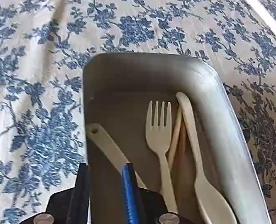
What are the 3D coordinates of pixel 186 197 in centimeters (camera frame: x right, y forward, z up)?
(4.2, 20.5, -7.2)

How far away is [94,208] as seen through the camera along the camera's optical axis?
0.18m

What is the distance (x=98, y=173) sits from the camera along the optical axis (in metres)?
0.20

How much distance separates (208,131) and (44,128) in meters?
0.15

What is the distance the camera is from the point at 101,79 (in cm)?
22.6

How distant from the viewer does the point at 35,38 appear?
11.22 inches

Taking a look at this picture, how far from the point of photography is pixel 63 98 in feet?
0.79

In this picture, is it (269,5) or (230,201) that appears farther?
(269,5)

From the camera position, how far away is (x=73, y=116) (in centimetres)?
23.2

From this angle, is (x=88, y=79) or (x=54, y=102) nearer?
(x=88, y=79)

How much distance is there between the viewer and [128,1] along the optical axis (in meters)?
0.37

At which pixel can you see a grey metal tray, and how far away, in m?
(217, 123), 0.224 m

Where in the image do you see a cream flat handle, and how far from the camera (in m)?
(107,145), 0.201 m

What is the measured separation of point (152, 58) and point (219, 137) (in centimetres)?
9.3

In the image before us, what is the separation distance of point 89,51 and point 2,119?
128mm

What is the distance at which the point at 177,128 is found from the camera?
0.24 meters

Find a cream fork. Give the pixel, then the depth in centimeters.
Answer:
(159,132), 23.1 centimeters

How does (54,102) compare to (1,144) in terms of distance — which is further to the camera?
(54,102)

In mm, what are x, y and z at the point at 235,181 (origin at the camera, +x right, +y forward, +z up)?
(81, 195, -57)

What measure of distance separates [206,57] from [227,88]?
5.5 centimetres

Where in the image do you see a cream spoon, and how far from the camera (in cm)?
(211, 195), 19.6 cm
